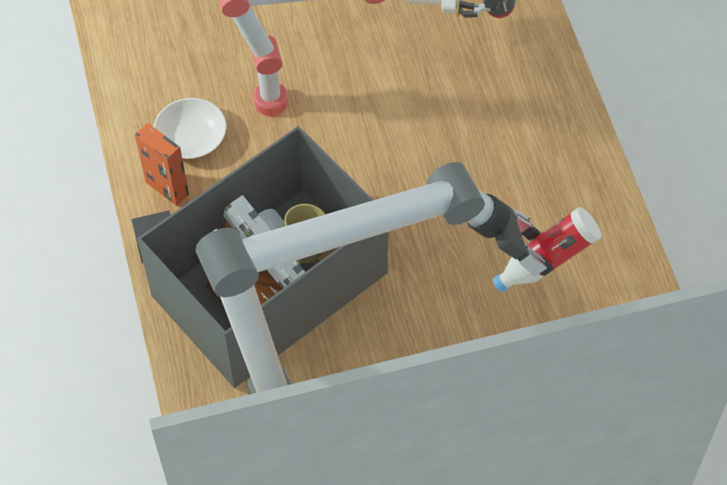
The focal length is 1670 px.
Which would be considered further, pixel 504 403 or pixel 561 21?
pixel 561 21

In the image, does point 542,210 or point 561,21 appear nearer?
point 542,210

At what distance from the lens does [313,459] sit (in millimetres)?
2864

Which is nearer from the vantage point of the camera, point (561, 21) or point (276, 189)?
point (276, 189)

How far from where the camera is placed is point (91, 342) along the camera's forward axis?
3921 millimetres

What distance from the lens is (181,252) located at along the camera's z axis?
3.19 meters

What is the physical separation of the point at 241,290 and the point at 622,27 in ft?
7.05

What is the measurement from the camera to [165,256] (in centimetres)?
315.4

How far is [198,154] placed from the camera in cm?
338.8

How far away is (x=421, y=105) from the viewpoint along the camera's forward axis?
3455 mm

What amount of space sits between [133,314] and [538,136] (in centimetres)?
112.2

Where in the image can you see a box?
(162,164)

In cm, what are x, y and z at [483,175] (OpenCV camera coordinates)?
(24.2, -13.5, 336.7)

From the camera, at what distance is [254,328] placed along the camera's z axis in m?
2.65

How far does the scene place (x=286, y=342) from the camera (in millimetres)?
3151

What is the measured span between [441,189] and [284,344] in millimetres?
582

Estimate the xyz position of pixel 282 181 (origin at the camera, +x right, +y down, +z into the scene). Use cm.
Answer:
(-15.9, -11.9, 326.6)

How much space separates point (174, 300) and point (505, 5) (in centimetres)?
88.7
